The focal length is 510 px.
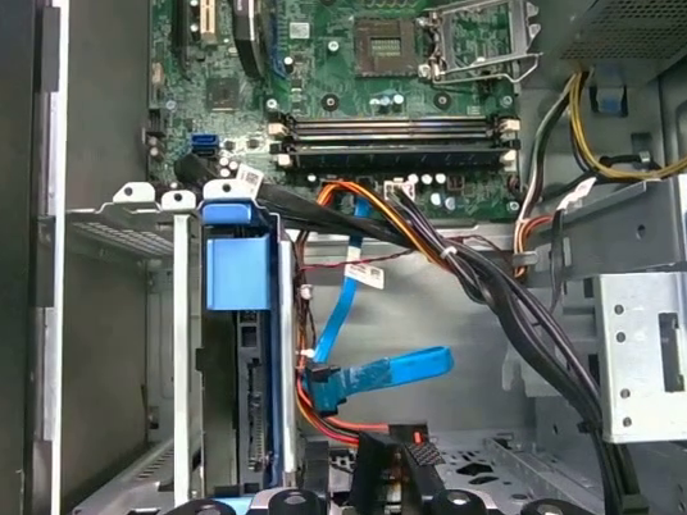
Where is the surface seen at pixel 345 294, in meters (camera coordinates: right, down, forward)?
(0.001, 0.020, 0.274)

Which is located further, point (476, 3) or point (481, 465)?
point (476, 3)

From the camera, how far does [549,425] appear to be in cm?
30.6

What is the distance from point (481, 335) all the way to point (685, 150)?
0.595 feet

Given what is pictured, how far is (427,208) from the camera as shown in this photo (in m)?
0.332

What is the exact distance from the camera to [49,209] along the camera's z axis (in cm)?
17.4

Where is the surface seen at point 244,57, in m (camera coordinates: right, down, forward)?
(-0.057, -0.115, 0.292)

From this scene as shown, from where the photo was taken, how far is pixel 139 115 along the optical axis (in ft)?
1.017

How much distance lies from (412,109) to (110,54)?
184 mm

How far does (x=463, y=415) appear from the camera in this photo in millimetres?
337

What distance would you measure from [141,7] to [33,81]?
183 mm

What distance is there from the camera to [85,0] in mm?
228

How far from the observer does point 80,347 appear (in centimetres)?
22.7

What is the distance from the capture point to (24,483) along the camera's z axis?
0.519ft

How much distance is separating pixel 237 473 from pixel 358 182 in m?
0.187

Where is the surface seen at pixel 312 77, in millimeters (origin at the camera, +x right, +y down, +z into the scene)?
(-21, -120, 341)

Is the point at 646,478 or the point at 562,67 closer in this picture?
the point at 646,478

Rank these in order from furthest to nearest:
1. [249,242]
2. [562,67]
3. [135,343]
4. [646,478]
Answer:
[562,67]
[135,343]
[646,478]
[249,242]

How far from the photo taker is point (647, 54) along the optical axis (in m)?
0.317

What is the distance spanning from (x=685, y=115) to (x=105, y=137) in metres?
0.356

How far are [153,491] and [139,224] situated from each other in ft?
0.369

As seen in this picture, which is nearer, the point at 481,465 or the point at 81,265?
the point at 81,265

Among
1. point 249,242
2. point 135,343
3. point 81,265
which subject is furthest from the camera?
point 135,343
